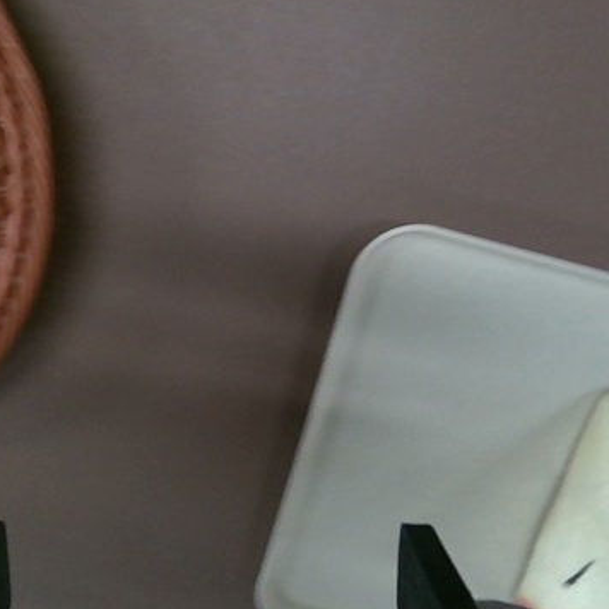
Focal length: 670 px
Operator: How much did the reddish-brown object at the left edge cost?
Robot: Can't tell from the photo
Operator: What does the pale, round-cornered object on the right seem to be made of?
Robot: It seems to be made of smooth plastic.
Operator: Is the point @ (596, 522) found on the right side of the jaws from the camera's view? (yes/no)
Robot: Yes.
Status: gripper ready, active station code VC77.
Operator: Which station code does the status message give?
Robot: Station code VC77
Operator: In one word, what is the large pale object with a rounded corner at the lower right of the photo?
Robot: Tray
